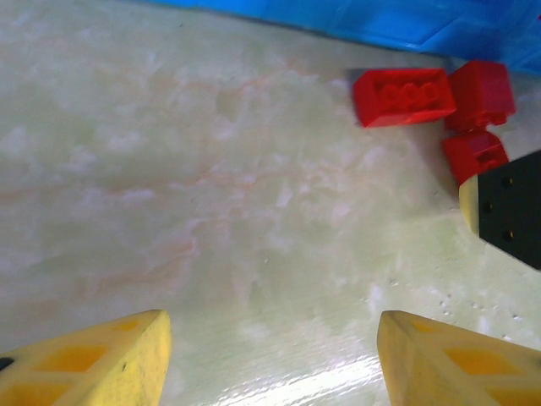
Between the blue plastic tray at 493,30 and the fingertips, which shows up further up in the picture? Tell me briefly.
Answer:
The blue plastic tray at 493,30 is further up in the picture.
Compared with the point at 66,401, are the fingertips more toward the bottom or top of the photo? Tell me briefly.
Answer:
The fingertips are closer to the top edge than the point at 66,401.
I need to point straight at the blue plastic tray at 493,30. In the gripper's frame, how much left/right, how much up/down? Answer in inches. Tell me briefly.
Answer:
Shift 5.4 inches right and 2.6 inches up.
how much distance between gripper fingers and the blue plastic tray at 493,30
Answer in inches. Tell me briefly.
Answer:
It measures 9.0 inches.
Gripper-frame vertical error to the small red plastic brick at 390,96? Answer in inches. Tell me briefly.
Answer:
Moving 1.1 inches up aligns it.
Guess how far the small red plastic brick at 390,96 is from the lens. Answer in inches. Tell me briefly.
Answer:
I'd say 8.4 inches.
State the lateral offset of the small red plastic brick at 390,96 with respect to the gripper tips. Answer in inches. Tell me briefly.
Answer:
Best guess: 2.9 inches right.
